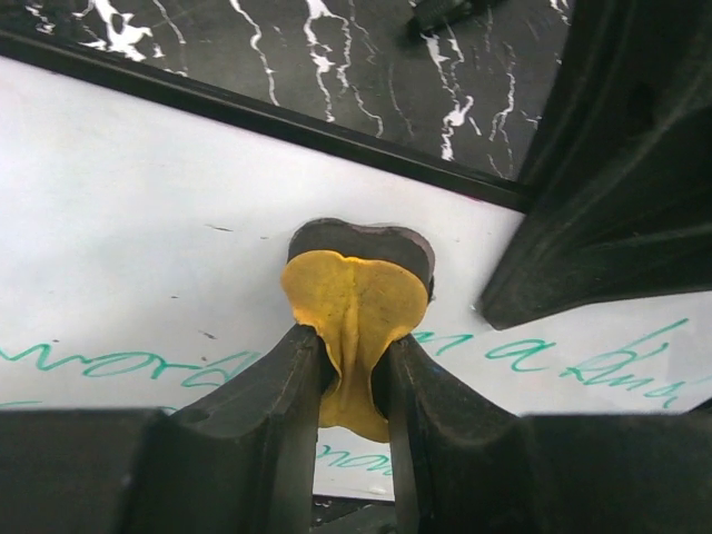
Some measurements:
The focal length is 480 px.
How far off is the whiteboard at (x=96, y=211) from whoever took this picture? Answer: 112 millimetres.
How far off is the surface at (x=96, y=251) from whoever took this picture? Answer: 120 millimetres.
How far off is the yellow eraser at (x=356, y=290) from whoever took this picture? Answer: 114 millimetres.
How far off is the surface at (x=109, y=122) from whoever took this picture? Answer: 97 millimetres.
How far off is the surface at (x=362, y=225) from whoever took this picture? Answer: 118 millimetres.
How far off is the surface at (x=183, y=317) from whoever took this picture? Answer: 143 millimetres.
